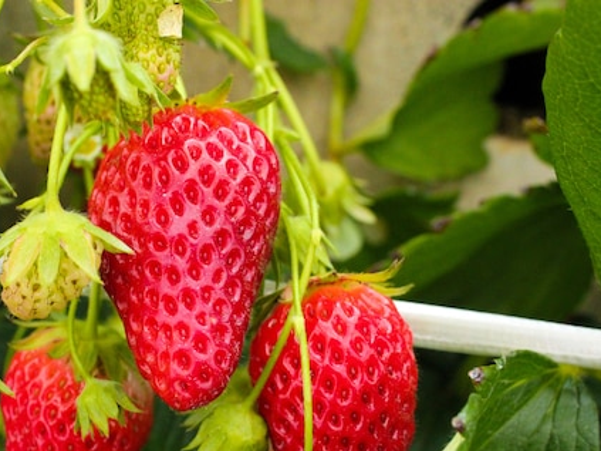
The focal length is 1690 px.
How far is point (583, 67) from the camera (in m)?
0.28
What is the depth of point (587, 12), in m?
0.27
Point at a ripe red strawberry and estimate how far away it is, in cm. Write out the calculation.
Pixel: (188, 243)
Edge pixels: (179, 409), (196, 107)
Size in the image = √((196 − 179)² + (409 − 107)²) = 302 px
Physical size ≈ 4.9 cm
Depth = focal length × physical size / size in the image = 1690 × 4.9 / 302 = 27.4 cm
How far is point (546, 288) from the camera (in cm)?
39.0
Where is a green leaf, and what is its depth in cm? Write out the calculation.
Pixel: (503, 259)
Edge pixels: (399, 269), (586, 249)
Size in the image = √((586 − 399)² + (269 − 249)²) = 188 px
Physical size ≈ 4.2 cm
Depth = focal length × physical size / size in the image = 1690 × 4.2 / 188 = 37.8 cm
